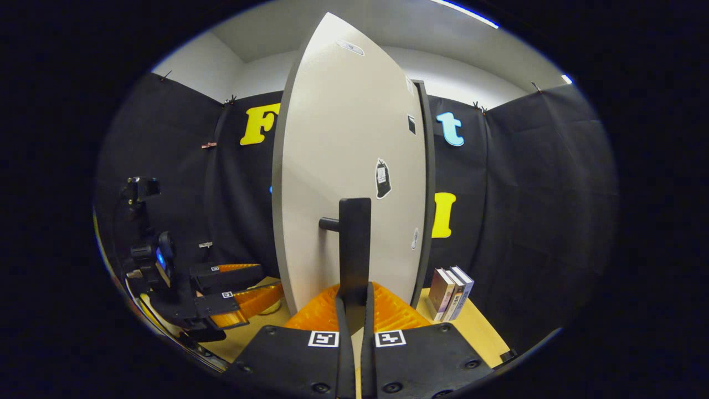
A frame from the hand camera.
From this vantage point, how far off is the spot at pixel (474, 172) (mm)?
Approximately 256mm
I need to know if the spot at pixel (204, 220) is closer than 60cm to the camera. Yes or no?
Yes
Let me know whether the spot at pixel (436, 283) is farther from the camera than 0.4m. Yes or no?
No
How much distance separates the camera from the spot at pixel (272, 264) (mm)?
Approximately 268mm
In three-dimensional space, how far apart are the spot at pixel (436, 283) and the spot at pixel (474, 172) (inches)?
Approximately 8.7in
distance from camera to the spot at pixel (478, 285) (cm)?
Approximately 24.6cm
